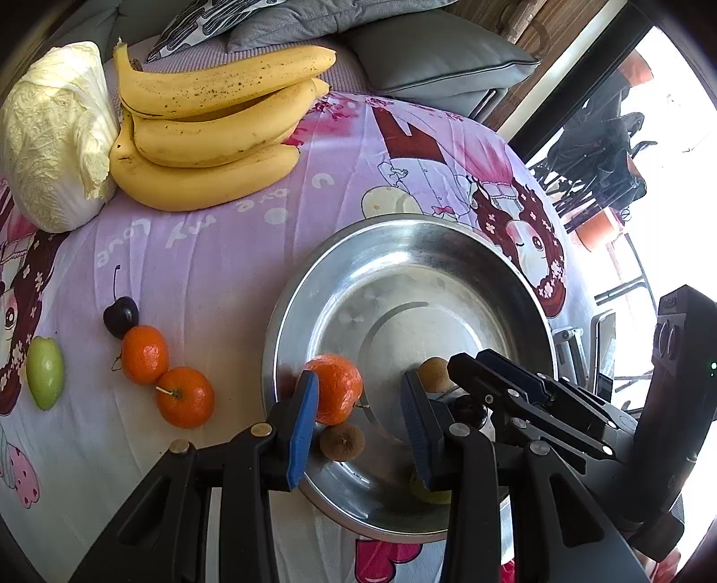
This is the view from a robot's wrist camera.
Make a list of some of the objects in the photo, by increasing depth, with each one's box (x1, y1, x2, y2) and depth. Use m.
1. green fruit: [409, 471, 452, 505], 0.142 m
2. brown longan: [319, 422, 365, 461], 0.143 m
3. yellow banana bunch: [132, 78, 329, 168], 0.154 m
4. yellow banana bunch: [110, 110, 299, 211], 0.155 m
5. brown longan: [417, 357, 455, 393], 0.184 m
6. metal bowl: [262, 214, 556, 543], 0.205 m

